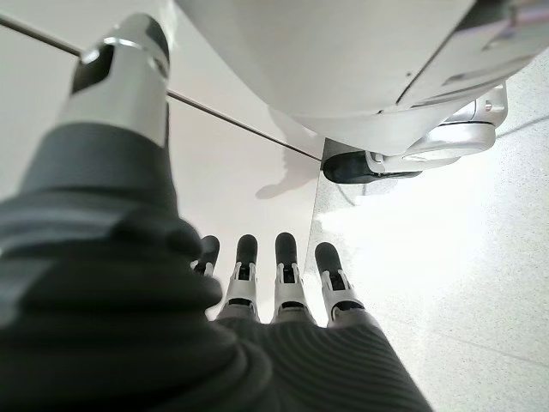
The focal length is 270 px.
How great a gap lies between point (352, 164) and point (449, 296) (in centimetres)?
29.0

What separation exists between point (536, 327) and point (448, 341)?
128 mm

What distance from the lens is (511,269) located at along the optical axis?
45.2cm

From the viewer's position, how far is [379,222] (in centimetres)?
54.7

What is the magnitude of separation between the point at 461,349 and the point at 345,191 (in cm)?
33.4

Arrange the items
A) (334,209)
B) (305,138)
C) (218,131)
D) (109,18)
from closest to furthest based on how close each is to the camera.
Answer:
1. (109,18)
2. (218,131)
3. (305,138)
4. (334,209)

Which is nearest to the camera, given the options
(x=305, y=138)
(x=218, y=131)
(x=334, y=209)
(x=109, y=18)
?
(x=109, y=18)

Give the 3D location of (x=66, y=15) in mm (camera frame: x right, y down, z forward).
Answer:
(-74, -69, 108)

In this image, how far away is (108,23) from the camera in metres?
0.124

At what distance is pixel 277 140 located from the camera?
1.061 feet

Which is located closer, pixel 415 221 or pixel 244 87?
pixel 244 87

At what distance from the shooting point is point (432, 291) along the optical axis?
0.505m

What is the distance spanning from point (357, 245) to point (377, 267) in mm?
54

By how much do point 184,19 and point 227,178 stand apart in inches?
4.71

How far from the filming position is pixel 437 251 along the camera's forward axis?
504 mm

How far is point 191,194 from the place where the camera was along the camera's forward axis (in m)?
0.198

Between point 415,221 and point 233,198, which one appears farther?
point 415,221

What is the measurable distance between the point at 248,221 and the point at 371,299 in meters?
0.403

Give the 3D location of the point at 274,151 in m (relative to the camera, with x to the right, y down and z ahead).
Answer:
(0.022, -0.047, 0.321)

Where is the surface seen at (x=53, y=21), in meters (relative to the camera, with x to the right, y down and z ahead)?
(-0.077, -0.064, 0.105)

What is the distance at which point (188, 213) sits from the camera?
199 millimetres

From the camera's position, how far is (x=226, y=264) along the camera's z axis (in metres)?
0.263

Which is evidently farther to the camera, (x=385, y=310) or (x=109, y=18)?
(x=385, y=310)
